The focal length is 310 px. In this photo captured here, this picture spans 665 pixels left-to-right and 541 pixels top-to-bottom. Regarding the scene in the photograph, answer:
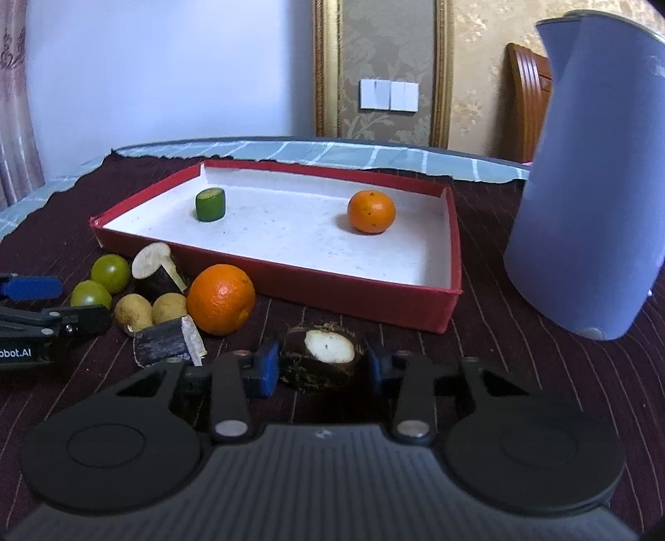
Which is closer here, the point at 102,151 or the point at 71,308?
the point at 71,308

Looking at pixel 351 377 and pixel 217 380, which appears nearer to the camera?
pixel 217 380

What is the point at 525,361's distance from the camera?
15.3cm

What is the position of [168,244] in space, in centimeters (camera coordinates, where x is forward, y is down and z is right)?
(20.4, -1.4, -11.2)

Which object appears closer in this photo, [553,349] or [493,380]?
[493,380]

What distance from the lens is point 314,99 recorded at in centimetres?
79.8

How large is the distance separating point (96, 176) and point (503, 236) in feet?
2.397

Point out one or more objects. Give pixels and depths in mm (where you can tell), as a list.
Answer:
- red tray [291, 285]: 190 mm
- tall blue jug [599, 175]
- small orange [371, 211]: 259 mm

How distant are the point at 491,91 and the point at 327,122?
0.576 metres

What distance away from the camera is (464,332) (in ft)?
0.582

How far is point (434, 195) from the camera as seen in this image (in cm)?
31.0

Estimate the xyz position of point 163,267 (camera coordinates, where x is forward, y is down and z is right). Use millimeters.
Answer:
(191, 2, -109)

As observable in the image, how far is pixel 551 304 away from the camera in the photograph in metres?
0.180

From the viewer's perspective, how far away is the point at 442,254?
240mm

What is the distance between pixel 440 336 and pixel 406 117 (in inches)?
32.82

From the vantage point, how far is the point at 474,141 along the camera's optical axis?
905mm

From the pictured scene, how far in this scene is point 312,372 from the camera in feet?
0.374

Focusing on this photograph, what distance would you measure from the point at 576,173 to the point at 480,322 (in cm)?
12.2
